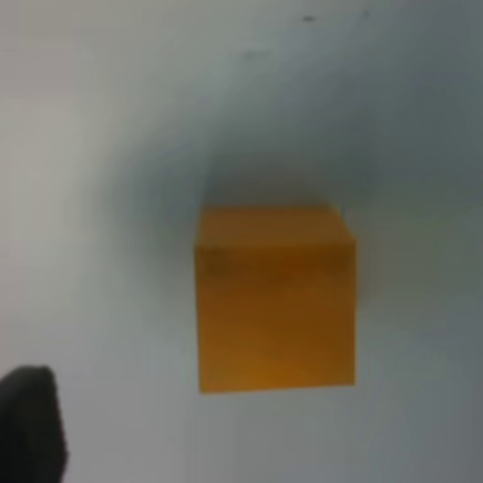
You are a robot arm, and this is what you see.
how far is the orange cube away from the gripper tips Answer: 4.8 cm
